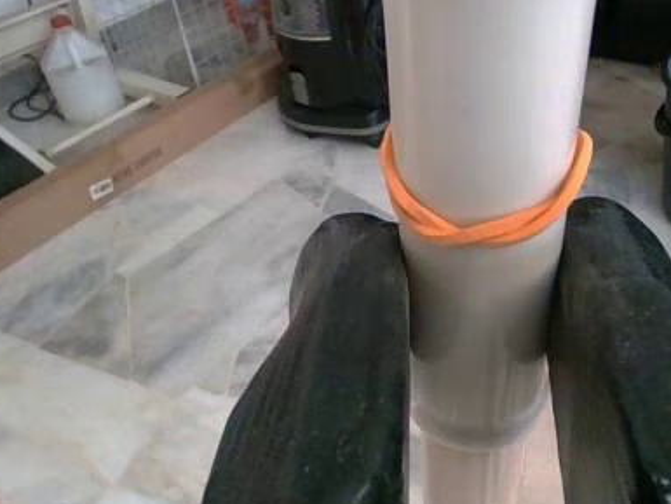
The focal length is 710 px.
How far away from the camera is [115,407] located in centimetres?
109.1

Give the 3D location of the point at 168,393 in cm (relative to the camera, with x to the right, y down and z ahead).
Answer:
(-24.0, 20.4, 109.2)

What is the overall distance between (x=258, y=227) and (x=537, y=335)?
1262 millimetres

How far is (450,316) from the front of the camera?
0.287 feet

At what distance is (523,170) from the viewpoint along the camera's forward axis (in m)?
0.072

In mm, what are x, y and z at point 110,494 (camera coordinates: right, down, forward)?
(-288, 314, 991)

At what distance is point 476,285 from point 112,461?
103.2 centimetres

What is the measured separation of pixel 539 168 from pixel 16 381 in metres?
1.218

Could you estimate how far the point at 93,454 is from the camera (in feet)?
3.415

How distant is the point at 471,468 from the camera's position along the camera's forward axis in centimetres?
11.2

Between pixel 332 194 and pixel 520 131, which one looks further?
pixel 332 194

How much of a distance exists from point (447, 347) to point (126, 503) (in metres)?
0.977

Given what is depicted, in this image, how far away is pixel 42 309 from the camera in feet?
4.194

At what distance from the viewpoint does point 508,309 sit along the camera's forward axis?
8.5 cm

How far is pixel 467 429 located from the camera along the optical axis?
10.4 centimetres

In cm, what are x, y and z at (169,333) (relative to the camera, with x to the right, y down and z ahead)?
(-25.8, 12.8, 118.2)

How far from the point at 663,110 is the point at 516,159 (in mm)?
1155

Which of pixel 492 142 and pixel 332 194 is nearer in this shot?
pixel 492 142

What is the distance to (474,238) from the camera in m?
0.076
